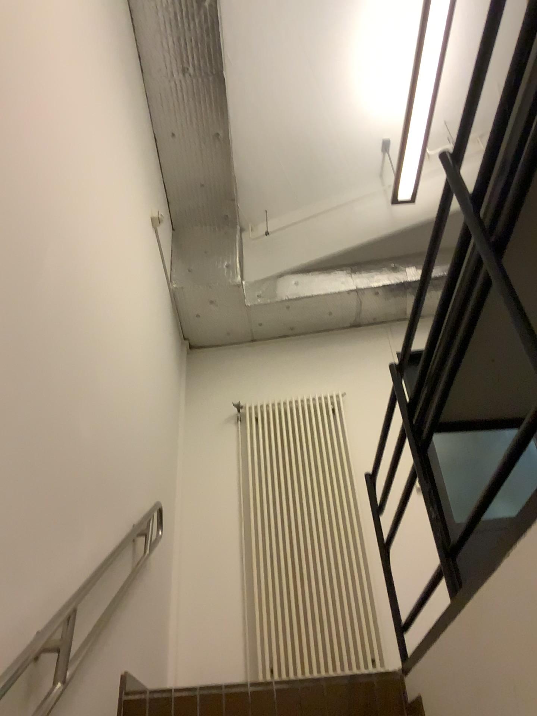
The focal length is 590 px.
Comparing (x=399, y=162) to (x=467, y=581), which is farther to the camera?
(x=399, y=162)

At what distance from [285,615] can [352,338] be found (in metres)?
2.26

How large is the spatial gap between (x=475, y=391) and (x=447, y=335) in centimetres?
45

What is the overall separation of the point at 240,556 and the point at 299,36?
360cm

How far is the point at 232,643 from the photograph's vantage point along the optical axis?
11.8 ft

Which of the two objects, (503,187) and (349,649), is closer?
(503,187)

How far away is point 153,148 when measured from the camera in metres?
4.16

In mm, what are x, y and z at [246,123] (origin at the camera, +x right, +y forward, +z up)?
(-164, 4598, 1771)

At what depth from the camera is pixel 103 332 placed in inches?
99.6

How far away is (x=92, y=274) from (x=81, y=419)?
0.62m

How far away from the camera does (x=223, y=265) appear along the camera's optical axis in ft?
15.4

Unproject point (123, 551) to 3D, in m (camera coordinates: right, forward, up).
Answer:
(-0.63, 2.59, -0.88)

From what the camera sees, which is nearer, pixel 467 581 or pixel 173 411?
pixel 467 581

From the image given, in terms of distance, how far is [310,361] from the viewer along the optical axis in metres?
4.86

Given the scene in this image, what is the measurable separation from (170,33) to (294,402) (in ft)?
8.80

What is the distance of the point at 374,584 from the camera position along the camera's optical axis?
3658mm

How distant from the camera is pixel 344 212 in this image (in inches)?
193

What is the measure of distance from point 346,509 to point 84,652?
229 centimetres

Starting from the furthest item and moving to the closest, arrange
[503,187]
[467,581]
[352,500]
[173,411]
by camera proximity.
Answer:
[173,411], [352,500], [467,581], [503,187]

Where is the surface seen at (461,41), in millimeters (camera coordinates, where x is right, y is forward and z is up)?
(1368, 4164, 2175)

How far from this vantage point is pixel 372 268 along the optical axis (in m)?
4.76

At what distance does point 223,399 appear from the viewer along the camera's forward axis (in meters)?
4.77

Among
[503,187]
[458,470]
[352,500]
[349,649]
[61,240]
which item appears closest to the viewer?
[503,187]
